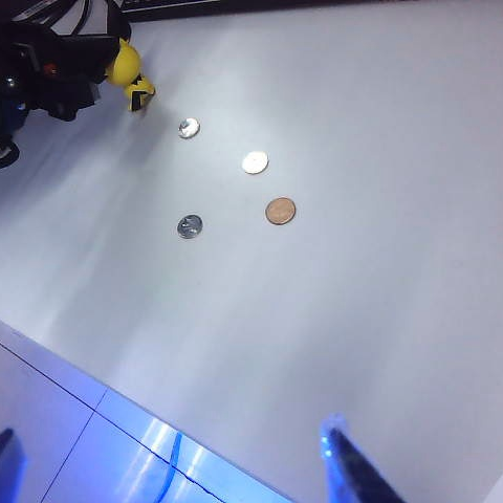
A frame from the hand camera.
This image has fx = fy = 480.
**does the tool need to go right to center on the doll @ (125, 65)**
no

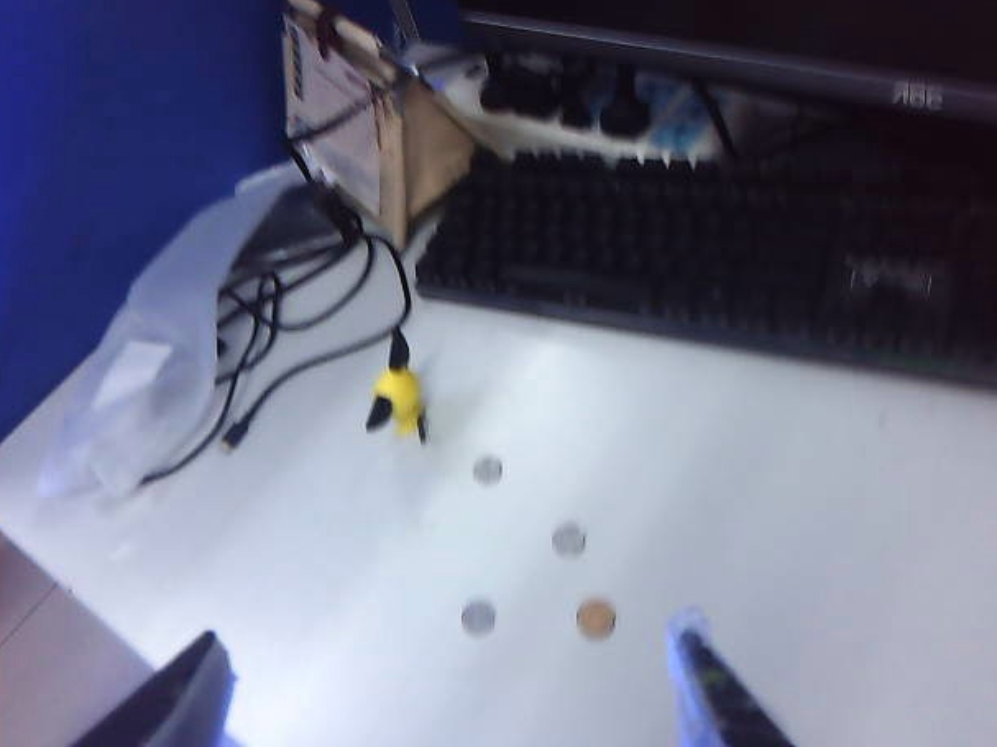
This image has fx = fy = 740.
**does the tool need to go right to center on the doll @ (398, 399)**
no

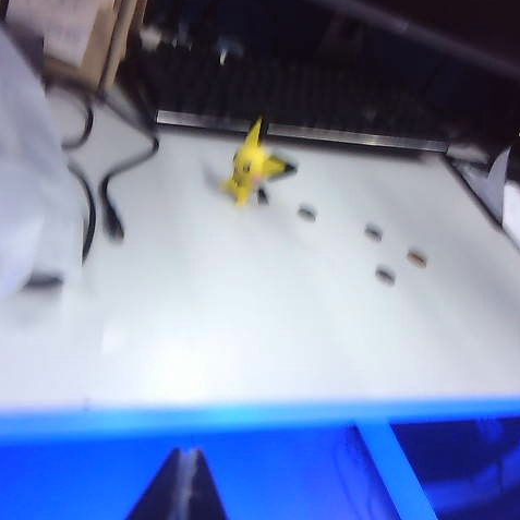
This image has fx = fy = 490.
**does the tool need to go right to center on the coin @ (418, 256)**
yes

